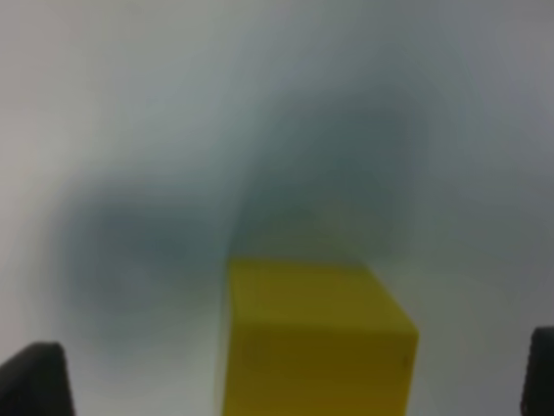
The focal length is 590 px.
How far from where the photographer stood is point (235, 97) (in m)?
0.146

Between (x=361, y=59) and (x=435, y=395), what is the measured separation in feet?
0.307

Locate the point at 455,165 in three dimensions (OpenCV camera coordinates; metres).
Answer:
(0.046, -0.011, 0.156)

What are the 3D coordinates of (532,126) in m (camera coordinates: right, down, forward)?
(0.067, -0.021, 0.158)

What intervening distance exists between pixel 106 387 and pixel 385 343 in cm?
7.7

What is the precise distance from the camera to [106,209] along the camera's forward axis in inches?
5.74

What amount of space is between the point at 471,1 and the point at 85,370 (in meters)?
0.134

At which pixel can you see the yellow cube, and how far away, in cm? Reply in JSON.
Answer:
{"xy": [315, 355], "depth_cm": 11.6}

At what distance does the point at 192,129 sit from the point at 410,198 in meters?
0.059

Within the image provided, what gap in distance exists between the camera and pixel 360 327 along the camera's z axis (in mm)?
119

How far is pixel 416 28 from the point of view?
14.9 centimetres

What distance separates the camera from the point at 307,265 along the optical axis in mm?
156

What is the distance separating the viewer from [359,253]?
0.517 feet

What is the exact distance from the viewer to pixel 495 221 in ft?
0.526

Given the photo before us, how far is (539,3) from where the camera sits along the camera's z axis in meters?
0.152
